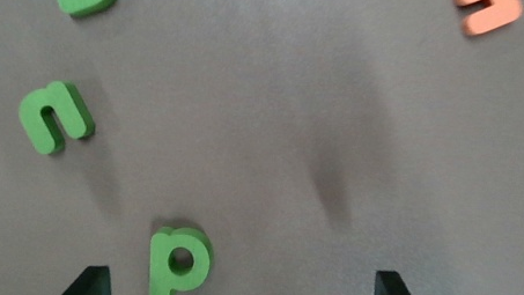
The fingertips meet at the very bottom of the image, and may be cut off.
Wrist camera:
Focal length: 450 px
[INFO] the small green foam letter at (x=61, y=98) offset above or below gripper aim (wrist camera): 7.0 centimetres up
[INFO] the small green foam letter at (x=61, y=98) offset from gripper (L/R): 7.2 centimetres to the left
